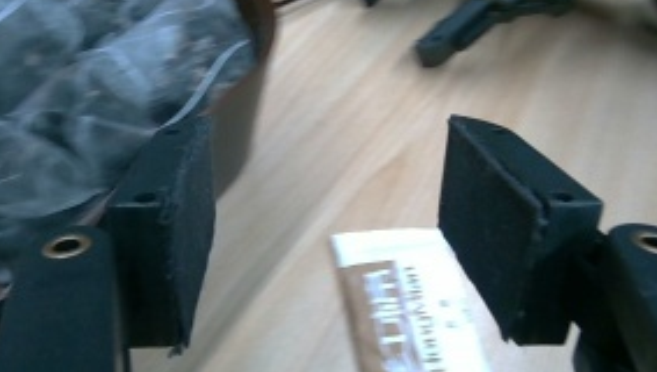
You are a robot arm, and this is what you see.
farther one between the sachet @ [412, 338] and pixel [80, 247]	sachet @ [412, 338]
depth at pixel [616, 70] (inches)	11.9
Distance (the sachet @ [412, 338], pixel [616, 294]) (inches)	4.7
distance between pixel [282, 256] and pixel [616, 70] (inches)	9.3
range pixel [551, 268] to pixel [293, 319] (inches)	4.4
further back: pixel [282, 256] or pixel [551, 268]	pixel [282, 256]
